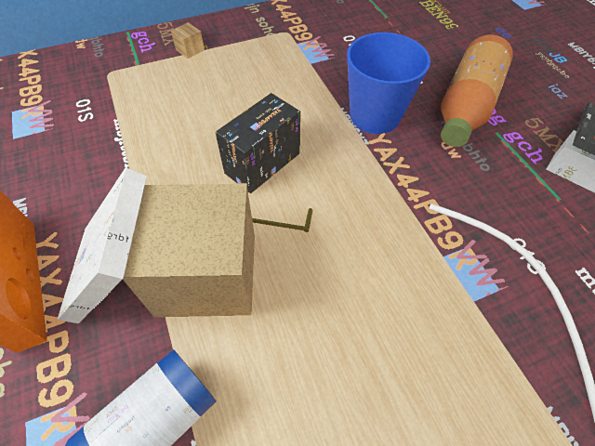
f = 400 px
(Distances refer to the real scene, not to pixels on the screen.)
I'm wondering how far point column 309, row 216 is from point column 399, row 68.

21.8 centimetres.

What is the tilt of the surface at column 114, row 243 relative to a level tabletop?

38°.

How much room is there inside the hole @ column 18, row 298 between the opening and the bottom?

0.4 centimetres.

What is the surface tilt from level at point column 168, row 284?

90°.

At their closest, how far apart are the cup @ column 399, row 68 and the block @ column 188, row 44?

22.8 centimetres.

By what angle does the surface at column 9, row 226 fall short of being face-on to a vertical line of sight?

90°.

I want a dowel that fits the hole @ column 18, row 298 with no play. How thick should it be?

3.6 centimetres.

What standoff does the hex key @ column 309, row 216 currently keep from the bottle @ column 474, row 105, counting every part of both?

17.2 centimetres.

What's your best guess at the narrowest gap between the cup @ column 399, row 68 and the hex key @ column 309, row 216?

13.4 centimetres.

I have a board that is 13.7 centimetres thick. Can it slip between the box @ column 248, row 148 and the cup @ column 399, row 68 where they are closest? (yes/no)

No.

